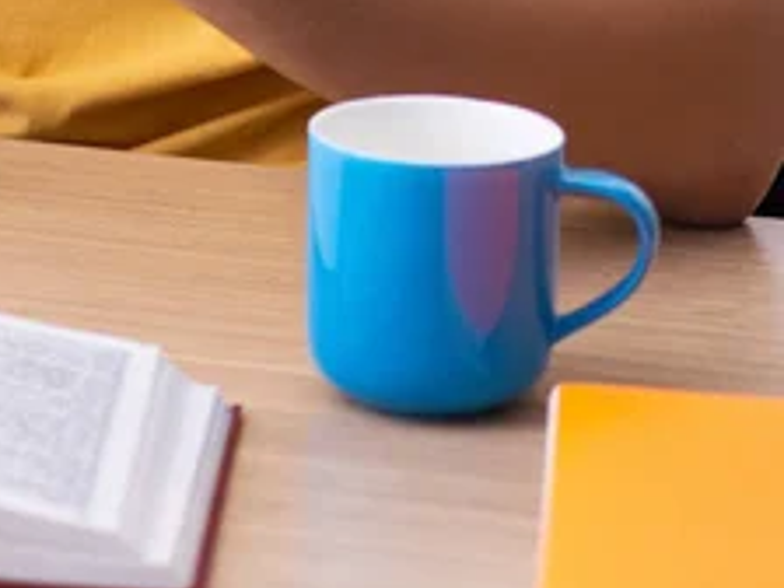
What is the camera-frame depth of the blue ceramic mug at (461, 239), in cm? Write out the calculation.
Opposite edges: (305, 256), (655, 256)
Actual span parallel to the image plane ≈ 11.9 cm
Span in the image = 655 - 305 = 350 px
Focal length ≈ 5150 px
Distance from the camera = focal length × actual span / span in the image = 5150 × 11.9 / 350 = 175.1 cm
